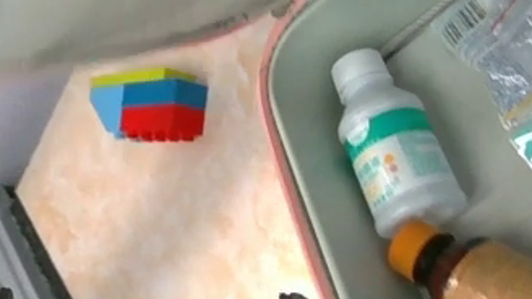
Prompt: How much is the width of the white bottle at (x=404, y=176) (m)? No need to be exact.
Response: 0.04

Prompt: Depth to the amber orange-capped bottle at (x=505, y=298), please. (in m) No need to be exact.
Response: 0.30

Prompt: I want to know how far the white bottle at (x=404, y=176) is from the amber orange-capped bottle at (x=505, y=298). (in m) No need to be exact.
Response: 0.08

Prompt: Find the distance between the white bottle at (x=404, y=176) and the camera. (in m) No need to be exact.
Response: 0.34

